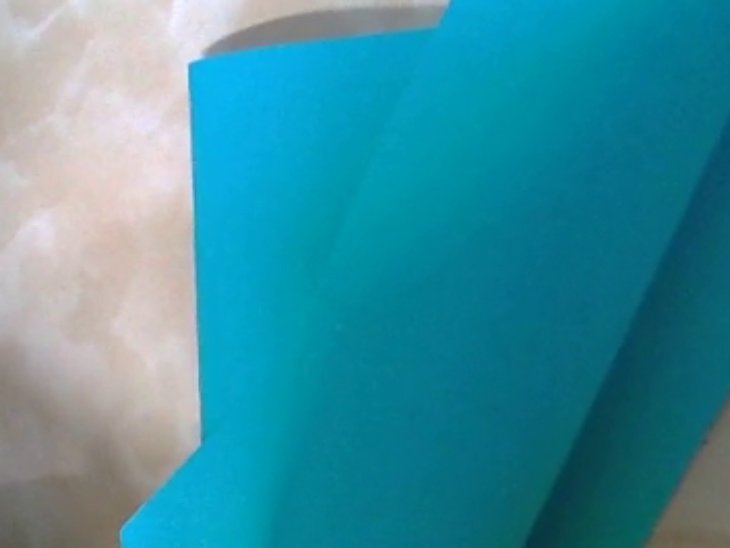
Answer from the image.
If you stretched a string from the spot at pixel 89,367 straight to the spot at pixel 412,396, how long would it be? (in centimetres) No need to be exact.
7 centimetres
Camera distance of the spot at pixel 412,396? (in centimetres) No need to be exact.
7 centimetres
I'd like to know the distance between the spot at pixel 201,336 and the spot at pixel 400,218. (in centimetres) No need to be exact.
5 centimetres
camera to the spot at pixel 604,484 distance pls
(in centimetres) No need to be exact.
8 centimetres
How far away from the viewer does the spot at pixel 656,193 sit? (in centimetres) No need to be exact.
7 centimetres
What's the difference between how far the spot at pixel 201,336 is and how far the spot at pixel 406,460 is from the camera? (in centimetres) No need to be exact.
3 centimetres
